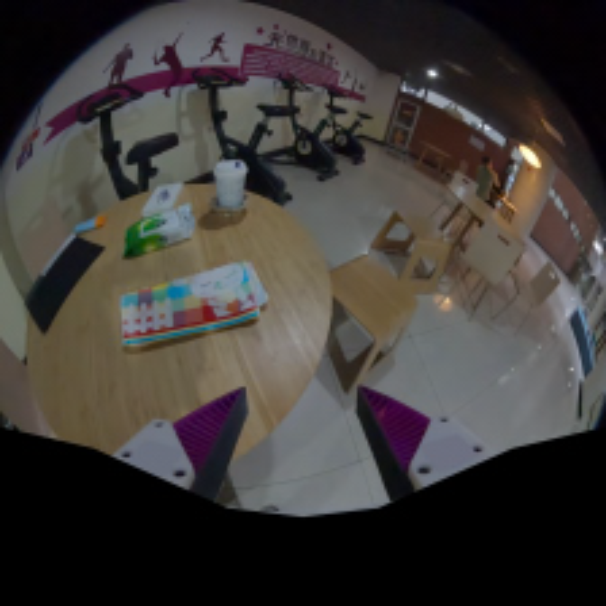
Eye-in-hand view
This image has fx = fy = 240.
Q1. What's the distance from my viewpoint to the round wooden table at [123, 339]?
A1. 0.33 m.

